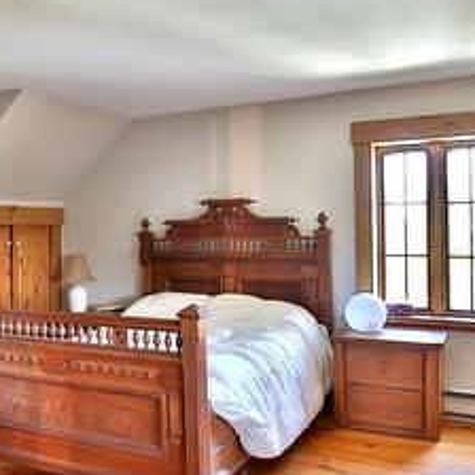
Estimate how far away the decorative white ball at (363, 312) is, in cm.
384.2
